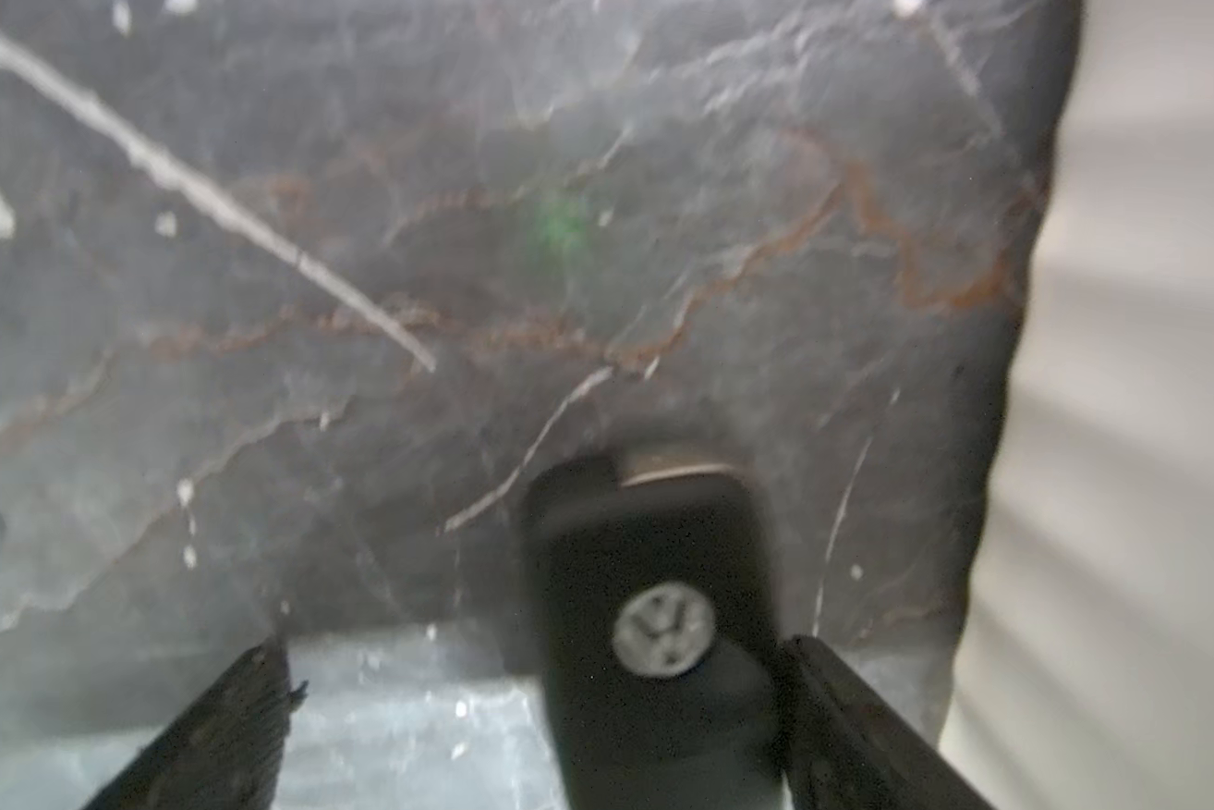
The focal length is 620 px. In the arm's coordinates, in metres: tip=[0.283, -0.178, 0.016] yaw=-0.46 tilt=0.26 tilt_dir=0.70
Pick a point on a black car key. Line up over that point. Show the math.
Black car key: pixel (655, 667)
Where the gripper would land: (532, 685)
Error right in the image ≈ 0.016 m
Error up in the image ≈ 0.011 m
Image right, in the arm's axes = (cos(yaw), sin(yaw)) = (cos(-0.46), sin(-0.46)) = (0.896, -0.444)
Image up, in the arm's axes = (-sin(yaw), cos(yaw)) = (0.444, 0.896)
Move = error right * image right + error up * image up = 0.016 * (0.896, -0.444) + 0.011 * (0.444, 0.896) = (0.019, 0.003) m
Target = tip + move = (0.283, -0.178) + (0.019, 0.003) = (0.302, -0.175) m
Distance to move = sqrt(0.019^2 + 0.003^2) = 0.019 m
Already lined up (within 0.02 m)? 0.019 < 0.02, so yes
